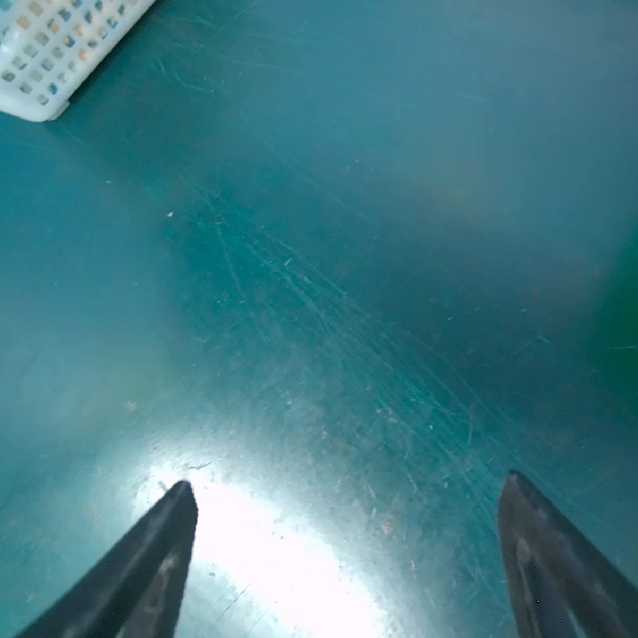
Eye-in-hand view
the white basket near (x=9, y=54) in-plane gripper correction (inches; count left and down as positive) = [+7.7, -4.4]
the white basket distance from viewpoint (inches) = 8.6
